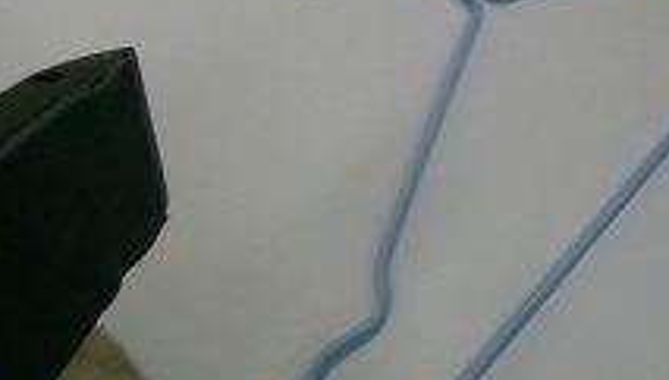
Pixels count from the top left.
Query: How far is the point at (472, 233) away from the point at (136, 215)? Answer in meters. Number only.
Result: 0.173
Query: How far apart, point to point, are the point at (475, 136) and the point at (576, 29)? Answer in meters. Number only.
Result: 0.076
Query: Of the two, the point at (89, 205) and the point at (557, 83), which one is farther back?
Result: point at (557, 83)
